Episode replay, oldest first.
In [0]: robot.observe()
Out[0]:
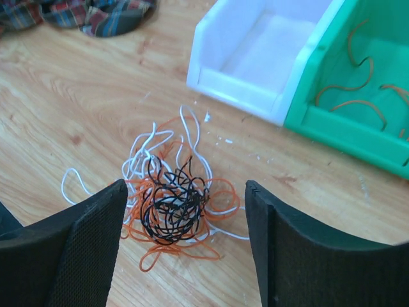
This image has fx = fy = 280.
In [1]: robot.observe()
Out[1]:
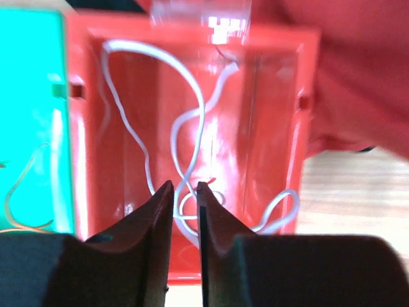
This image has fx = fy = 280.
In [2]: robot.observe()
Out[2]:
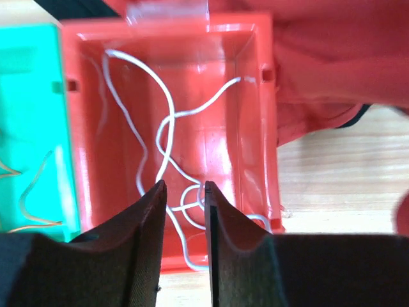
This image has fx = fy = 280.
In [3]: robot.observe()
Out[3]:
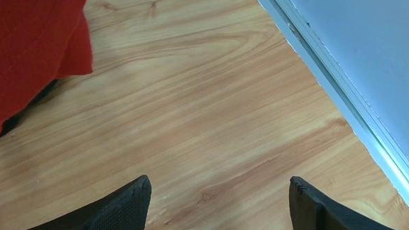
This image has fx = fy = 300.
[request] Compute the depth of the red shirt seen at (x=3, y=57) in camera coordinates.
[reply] 8.4 cm
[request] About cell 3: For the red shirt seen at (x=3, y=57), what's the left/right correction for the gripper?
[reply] left: 5.9 cm
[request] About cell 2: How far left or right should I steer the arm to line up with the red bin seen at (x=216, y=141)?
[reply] right: 2.2 cm
